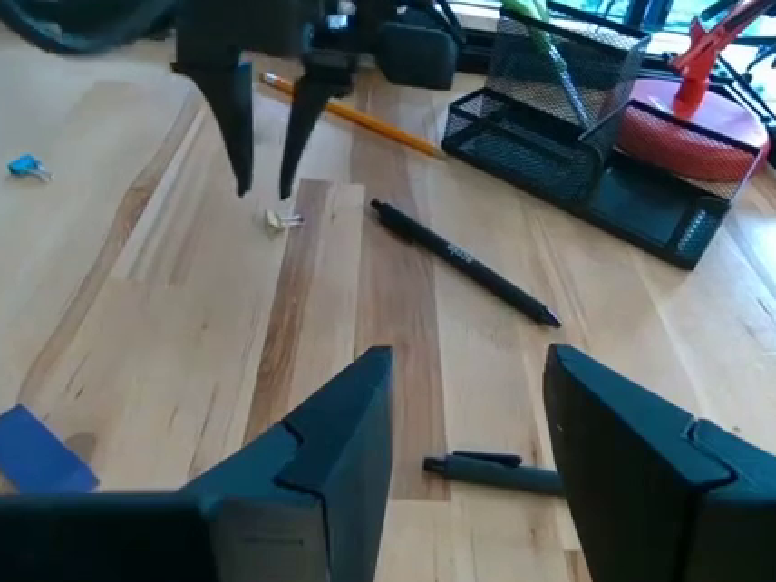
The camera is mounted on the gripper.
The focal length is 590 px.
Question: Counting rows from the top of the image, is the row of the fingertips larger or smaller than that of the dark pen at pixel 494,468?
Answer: smaller

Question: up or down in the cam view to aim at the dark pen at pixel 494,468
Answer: down

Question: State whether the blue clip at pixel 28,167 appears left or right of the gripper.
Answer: left

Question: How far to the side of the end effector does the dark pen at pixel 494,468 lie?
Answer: 1.9 centimeters to the right

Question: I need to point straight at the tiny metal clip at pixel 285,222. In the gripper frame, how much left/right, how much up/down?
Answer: 9.7 centimeters to the left, 4.5 centimeters down

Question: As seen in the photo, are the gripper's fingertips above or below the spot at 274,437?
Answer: above

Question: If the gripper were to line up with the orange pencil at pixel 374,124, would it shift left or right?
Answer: left

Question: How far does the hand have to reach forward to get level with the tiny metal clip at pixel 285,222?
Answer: about 25.6 centimeters

